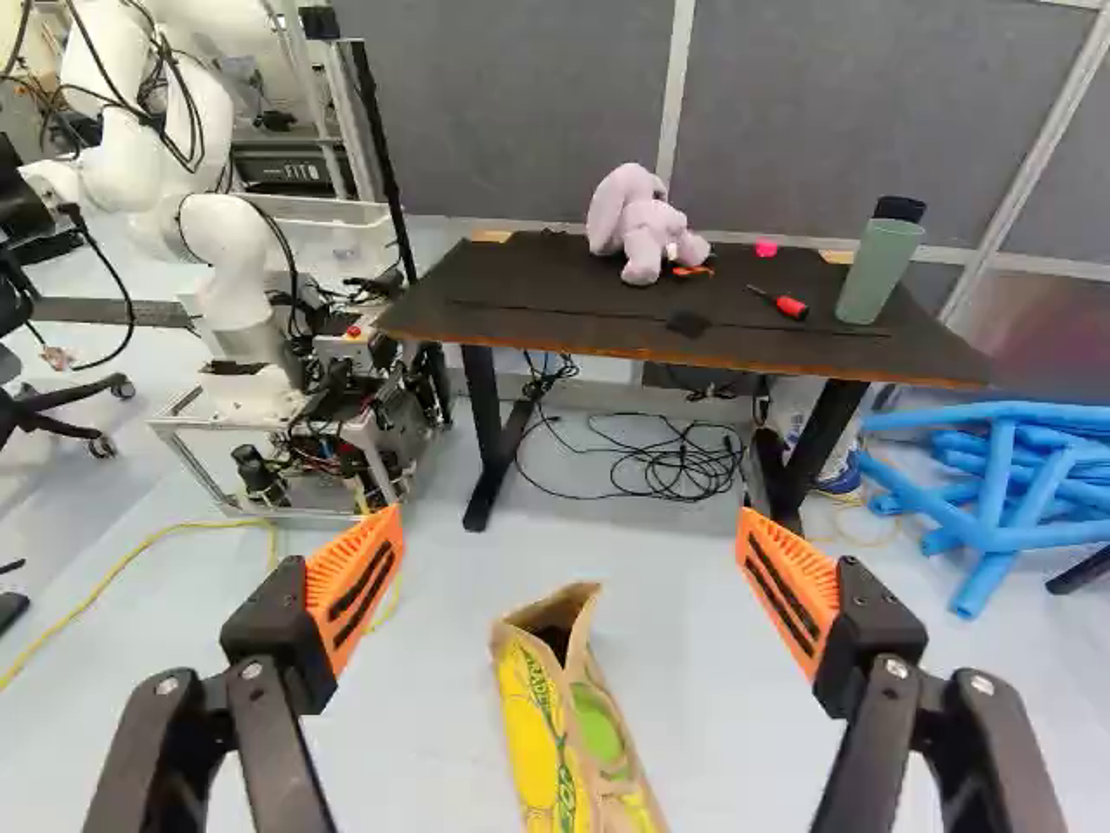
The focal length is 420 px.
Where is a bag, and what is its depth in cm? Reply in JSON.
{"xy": [562, 722], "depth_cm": 61.6}
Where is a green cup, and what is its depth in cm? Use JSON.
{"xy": [880, 268], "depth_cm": 71.3}
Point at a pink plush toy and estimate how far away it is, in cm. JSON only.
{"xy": [642, 223], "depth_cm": 89.4}
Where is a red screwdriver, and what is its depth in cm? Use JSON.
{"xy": [784, 304], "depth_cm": 81.0}
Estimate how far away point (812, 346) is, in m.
0.72
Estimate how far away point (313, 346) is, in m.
0.97
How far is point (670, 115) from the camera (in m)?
1.05
